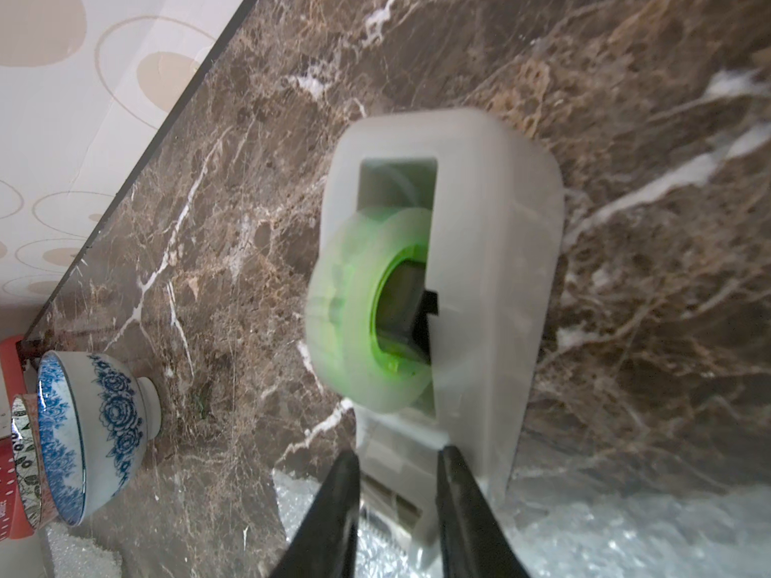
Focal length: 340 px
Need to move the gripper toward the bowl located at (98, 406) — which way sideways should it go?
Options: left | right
left
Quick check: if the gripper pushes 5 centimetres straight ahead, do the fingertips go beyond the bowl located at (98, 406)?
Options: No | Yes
No
